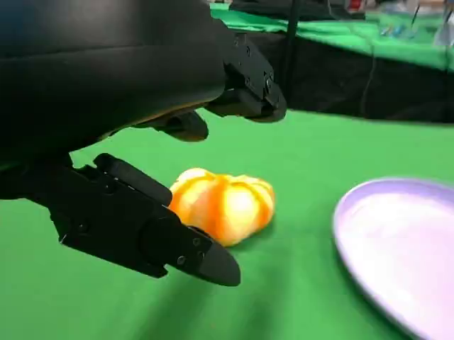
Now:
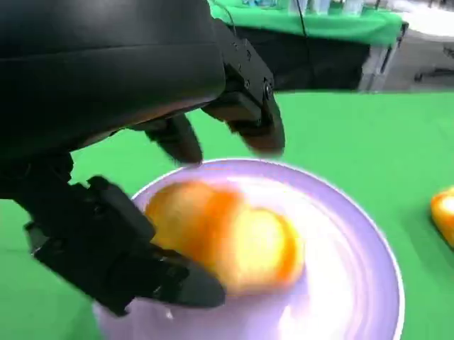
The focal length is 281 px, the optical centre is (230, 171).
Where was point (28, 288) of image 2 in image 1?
[275, 246]
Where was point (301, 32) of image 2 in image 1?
[443, 67]
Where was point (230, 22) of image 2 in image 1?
[371, 52]
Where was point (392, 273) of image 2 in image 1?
out of view
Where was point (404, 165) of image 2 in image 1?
out of view
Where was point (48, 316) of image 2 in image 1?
[297, 268]
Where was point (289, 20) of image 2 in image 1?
[433, 55]
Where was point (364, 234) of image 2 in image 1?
out of view
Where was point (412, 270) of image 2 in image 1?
out of view
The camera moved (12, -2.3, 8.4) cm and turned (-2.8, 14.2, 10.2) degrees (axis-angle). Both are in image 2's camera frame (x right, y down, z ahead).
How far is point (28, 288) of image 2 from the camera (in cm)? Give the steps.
Same point in image 1: (275, 246)
Lens distortion: too large to triangulate
Estimated depth ≈ 18.2 cm
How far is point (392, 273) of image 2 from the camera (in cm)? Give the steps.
Same point in image 1: out of view, so can't triangulate
Estimated depth ≈ 17.6 cm
